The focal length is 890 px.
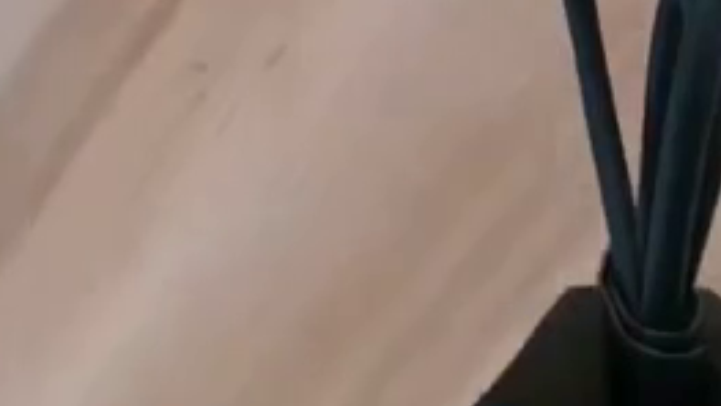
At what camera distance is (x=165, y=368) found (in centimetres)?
22.9

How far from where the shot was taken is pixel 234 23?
8.40 inches

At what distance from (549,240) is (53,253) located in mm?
122

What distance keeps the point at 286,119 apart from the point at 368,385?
6.4 centimetres

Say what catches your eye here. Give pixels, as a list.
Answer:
- black cable [651, 91]

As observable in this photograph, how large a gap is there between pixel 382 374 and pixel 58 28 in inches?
4.40

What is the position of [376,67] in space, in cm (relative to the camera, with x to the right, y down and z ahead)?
(0.4, -3.0, 20.2)

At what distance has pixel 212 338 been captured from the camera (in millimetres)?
224

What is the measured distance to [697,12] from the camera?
82 mm

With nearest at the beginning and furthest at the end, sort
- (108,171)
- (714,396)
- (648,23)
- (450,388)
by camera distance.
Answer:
(714,396) < (648,23) < (450,388) < (108,171)

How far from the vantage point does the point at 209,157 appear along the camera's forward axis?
0.22m

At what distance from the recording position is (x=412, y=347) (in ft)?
0.68

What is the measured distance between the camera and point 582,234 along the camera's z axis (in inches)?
7.47

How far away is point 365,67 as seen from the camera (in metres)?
0.20

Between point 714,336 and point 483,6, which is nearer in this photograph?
point 714,336

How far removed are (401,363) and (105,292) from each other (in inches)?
2.95

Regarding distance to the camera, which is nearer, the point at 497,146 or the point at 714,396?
the point at 714,396

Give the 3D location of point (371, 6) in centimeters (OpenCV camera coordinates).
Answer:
(0.3, -4.4, 20.1)
